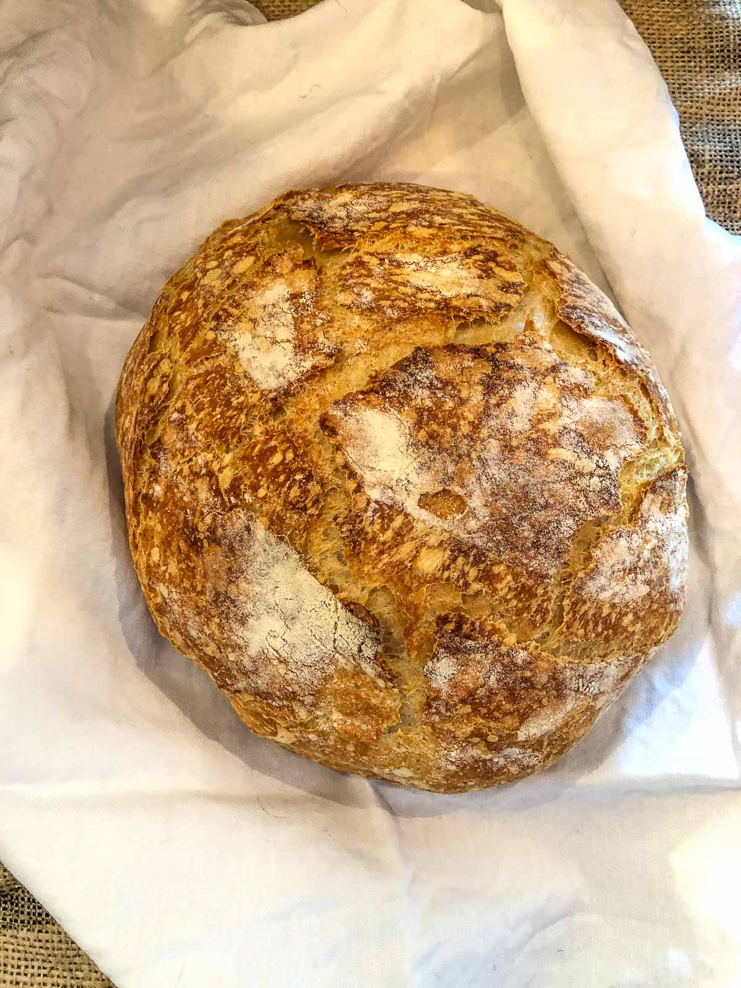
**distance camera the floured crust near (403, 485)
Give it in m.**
0.455

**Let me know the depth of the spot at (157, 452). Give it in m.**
0.482

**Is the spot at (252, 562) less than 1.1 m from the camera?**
Yes.

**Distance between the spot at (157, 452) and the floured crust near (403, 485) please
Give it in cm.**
9.7

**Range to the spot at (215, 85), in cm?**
54.8

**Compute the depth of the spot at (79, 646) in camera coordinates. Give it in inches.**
20.3

